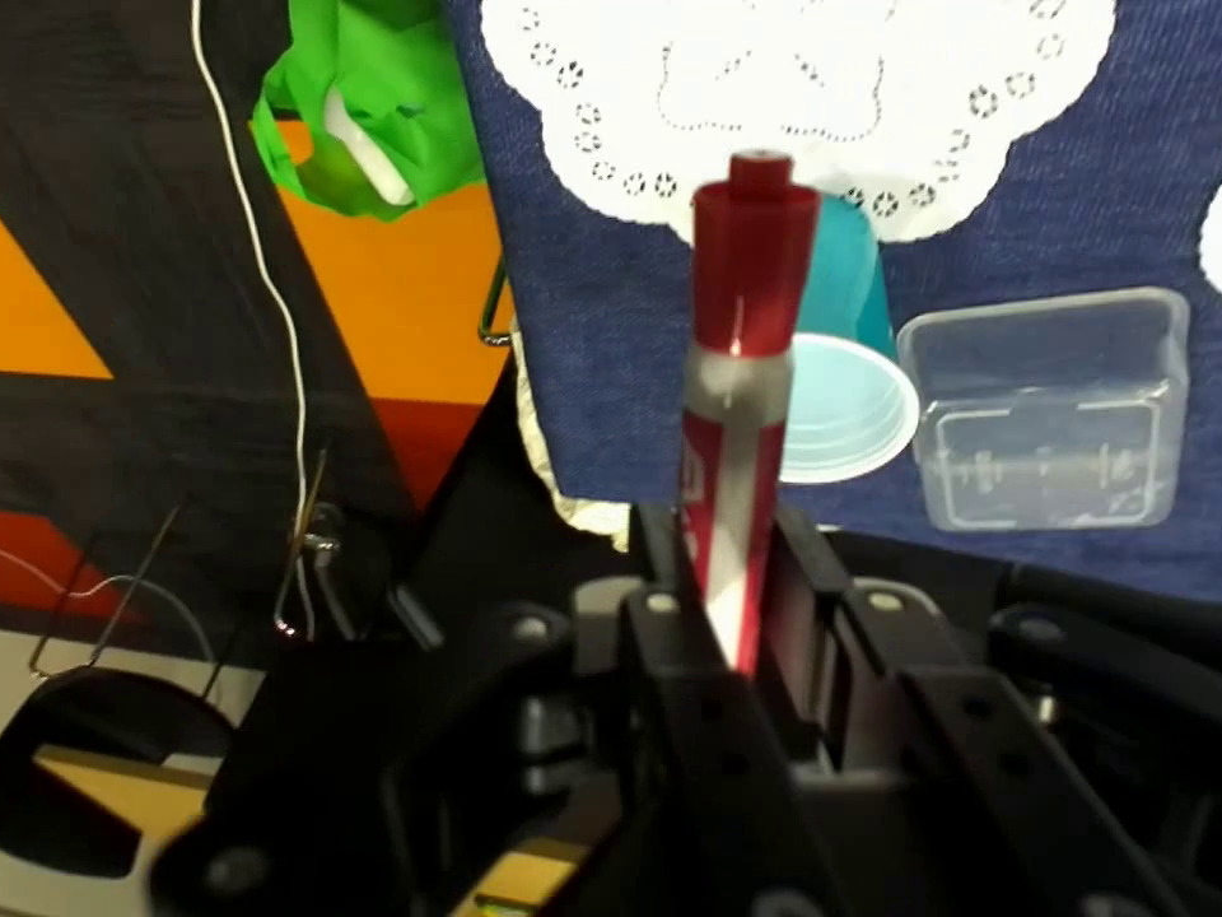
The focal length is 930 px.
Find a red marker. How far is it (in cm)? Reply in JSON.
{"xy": [756, 208], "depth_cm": 12.2}
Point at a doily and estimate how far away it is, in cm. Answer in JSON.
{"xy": [886, 87], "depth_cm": 39.2}
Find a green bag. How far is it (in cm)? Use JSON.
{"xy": [371, 49], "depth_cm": 97.8}
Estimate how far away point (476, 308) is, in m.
1.587
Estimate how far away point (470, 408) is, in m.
1.791
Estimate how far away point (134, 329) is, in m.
1.832
